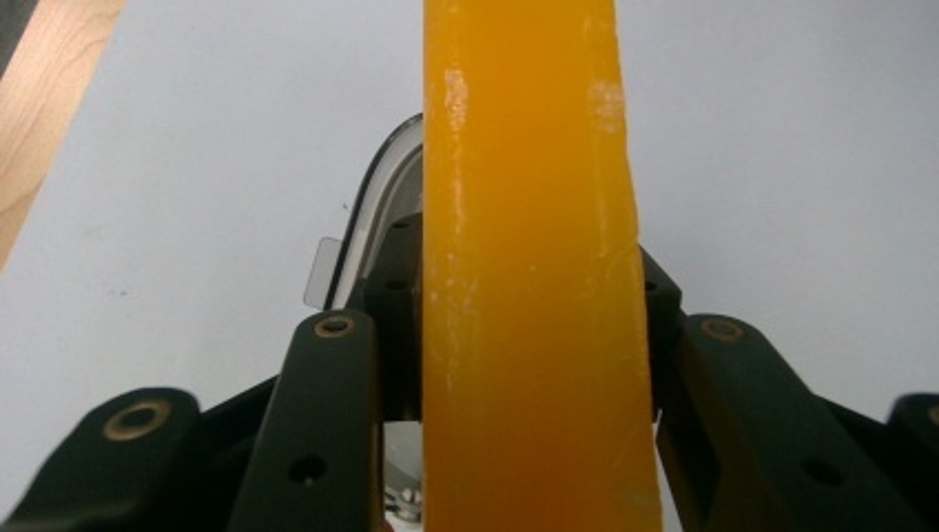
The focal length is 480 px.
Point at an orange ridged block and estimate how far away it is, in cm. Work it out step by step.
Pixel: (539, 459)
Edge pixels: (423, 267), (637, 263)
Span in pixels = √((637 − 423)² + (267 − 263)²) = 214 px
Real span ≈ 3.3 cm
Depth = focal length × real span / span in pixels = 480 × 3.3 / 214 = 7.4 cm
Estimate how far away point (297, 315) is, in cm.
20.0
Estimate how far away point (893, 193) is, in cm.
19.6
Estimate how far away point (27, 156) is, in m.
0.233
